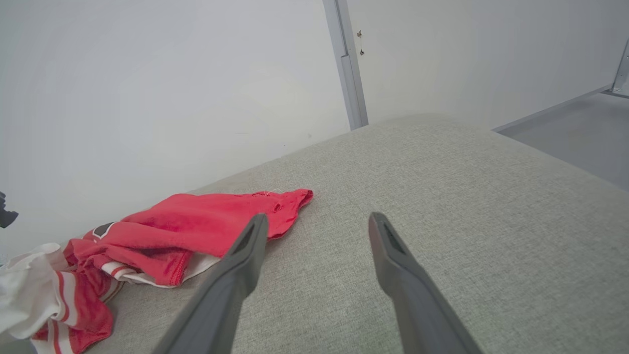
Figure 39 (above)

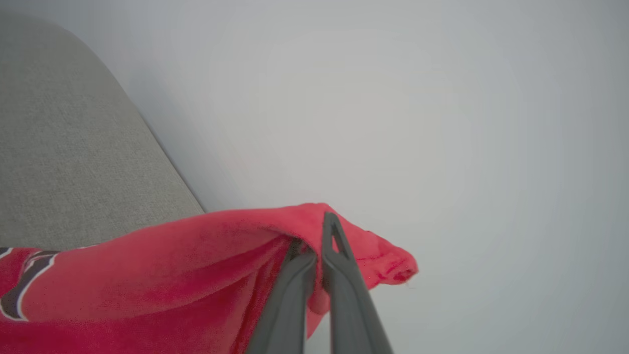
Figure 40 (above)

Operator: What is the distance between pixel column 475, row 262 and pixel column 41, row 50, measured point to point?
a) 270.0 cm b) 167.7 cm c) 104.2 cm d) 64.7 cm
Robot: d) 64.7 cm
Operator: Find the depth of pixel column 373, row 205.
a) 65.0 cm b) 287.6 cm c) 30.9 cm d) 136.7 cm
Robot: c) 30.9 cm
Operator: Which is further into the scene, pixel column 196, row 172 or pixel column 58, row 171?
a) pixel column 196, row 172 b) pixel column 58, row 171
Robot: a) pixel column 196, row 172
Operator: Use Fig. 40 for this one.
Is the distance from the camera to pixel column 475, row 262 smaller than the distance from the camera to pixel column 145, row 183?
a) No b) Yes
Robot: b) Yes
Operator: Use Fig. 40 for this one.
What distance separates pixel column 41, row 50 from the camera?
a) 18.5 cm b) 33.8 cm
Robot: b) 33.8 cm
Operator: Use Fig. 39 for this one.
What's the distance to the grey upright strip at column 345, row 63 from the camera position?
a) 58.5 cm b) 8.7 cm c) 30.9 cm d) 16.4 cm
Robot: a) 58.5 cm
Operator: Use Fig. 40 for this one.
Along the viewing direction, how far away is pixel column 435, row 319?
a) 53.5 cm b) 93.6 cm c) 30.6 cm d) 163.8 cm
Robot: c) 30.6 cm
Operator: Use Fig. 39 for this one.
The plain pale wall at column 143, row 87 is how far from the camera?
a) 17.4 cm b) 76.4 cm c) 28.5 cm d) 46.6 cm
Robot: d) 46.6 cm
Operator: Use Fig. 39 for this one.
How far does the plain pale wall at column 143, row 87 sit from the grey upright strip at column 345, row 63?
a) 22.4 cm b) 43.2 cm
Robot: b) 43.2 cm
